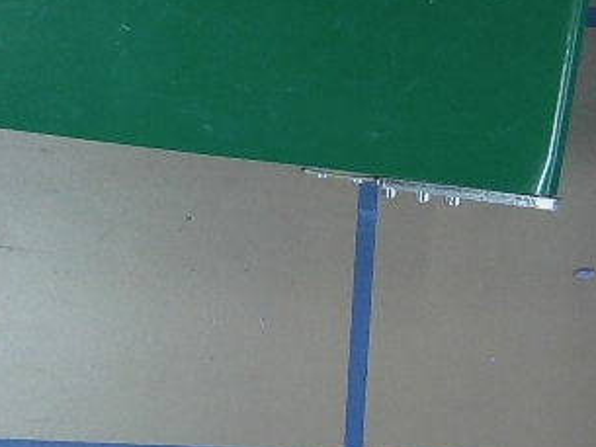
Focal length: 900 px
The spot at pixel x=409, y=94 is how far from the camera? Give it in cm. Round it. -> Estimated at 39 centimeters.
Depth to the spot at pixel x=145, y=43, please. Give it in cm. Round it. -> It's 39 centimeters away.
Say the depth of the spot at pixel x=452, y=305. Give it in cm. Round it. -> Somewhere near 48 centimeters.
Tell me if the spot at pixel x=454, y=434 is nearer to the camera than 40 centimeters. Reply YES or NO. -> NO
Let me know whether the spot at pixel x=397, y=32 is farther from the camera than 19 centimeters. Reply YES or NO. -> YES
